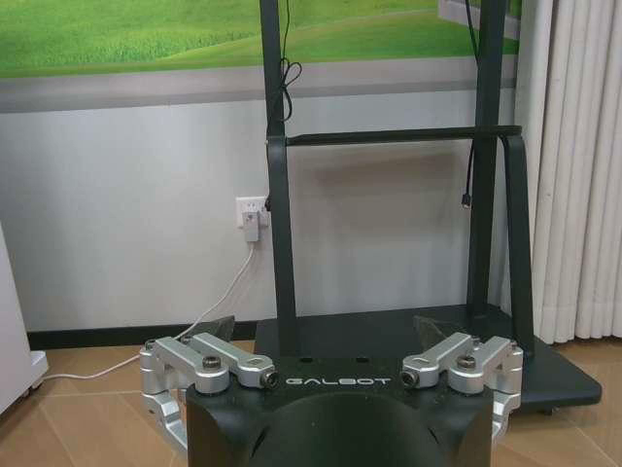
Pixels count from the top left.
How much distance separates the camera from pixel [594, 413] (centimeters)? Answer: 79.2 centimeters
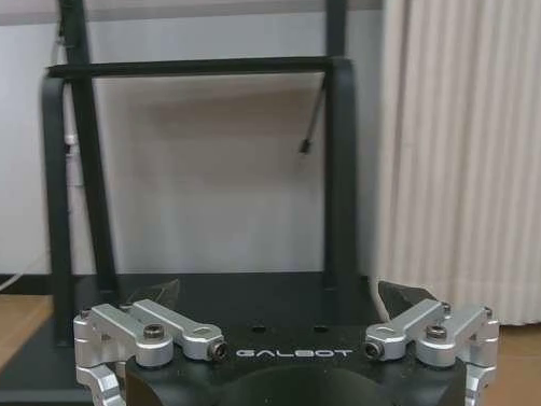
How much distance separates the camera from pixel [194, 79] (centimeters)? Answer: 94.5 centimeters
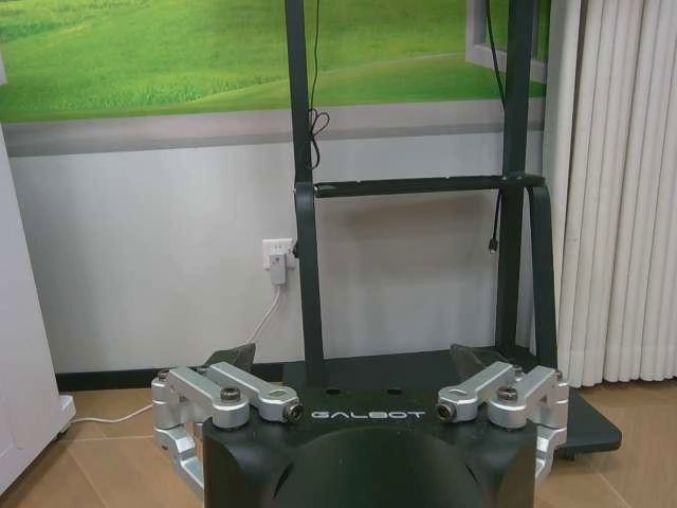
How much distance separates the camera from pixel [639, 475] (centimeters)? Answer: 83.3 centimeters
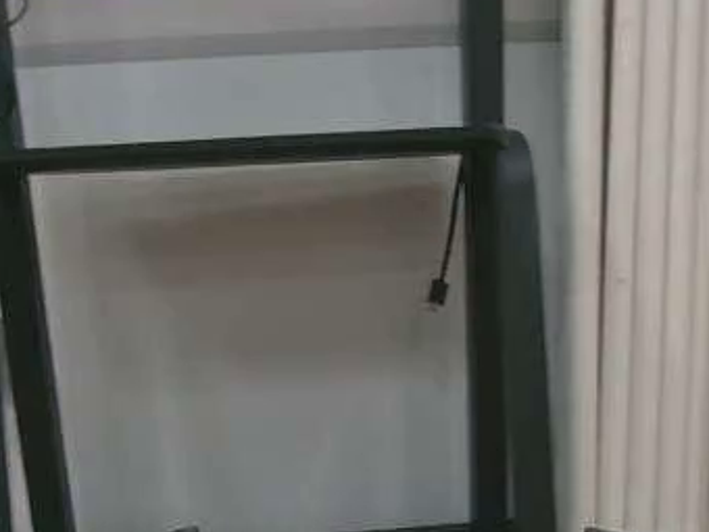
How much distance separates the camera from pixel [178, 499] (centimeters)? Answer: 105.1 centimeters
